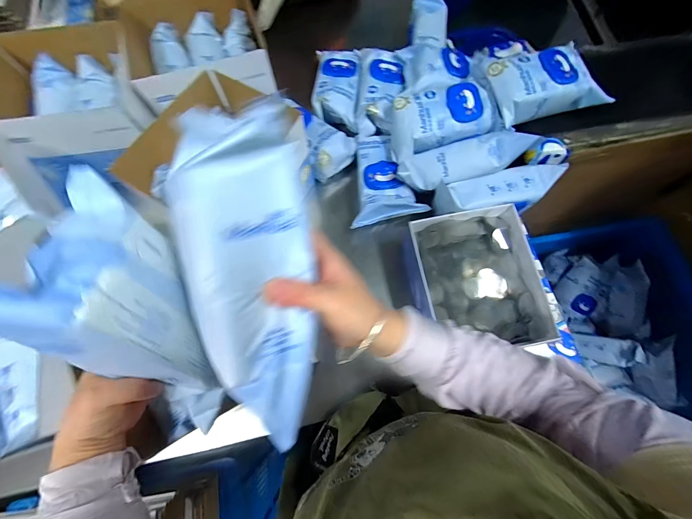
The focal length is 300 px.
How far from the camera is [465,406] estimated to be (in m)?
0.275

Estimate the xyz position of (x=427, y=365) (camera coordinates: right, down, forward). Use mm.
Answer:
(71, 92, 262)

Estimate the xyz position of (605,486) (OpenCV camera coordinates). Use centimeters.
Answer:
(14.4, 12.6, 16.8)

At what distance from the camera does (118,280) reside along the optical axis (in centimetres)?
22.5

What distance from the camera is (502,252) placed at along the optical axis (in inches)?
22.35

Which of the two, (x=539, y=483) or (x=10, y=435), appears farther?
(x=10, y=435)

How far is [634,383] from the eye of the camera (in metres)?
0.876

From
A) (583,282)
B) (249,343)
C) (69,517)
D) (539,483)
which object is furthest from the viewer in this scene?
(583,282)

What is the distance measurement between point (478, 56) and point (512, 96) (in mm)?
232

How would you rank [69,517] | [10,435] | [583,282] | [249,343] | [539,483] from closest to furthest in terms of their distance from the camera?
[539,483] < [249,343] < [69,517] < [10,435] < [583,282]

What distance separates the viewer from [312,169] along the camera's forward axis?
638mm

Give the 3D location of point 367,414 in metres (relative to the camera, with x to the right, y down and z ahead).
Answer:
(0.030, 0.211, 0.413)

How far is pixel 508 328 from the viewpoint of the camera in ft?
1.707

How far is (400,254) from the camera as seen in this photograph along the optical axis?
2.110 feet

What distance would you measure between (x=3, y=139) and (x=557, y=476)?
34.32 inches

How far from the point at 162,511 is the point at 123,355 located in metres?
0.504

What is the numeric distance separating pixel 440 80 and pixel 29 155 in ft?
2.618

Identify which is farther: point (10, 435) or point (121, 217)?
point (10, 435)

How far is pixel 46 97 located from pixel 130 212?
2.110 ft

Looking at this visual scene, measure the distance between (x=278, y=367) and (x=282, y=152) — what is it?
1.612 ft

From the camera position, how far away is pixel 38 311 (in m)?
0.193

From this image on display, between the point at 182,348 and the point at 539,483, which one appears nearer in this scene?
the point at 539,483

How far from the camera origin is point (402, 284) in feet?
2.085
